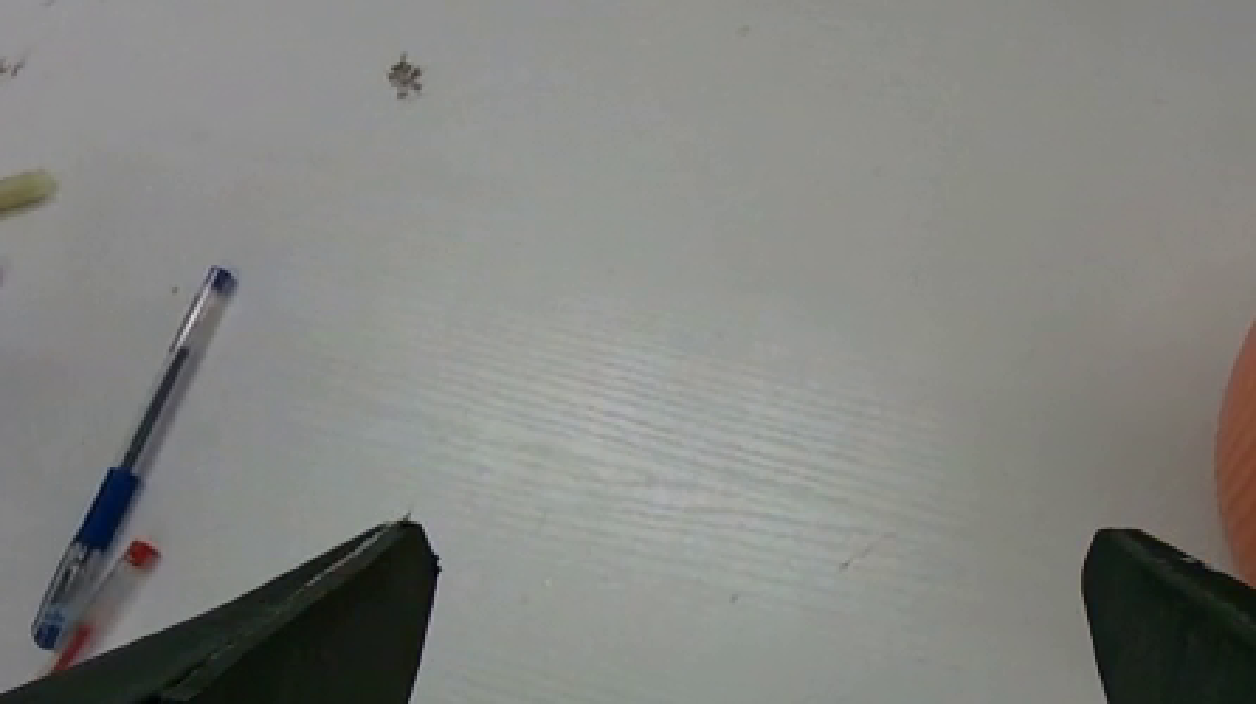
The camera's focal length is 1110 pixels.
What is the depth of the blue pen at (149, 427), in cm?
39.2
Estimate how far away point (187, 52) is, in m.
0.474
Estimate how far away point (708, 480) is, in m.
0.360
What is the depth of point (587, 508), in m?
0.364
